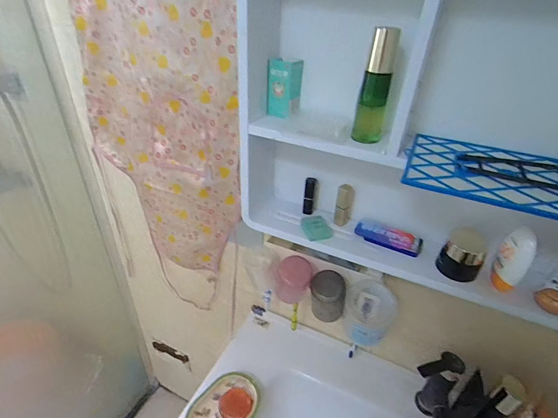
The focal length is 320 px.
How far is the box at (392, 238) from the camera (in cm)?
54.6
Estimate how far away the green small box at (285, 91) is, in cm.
50.6
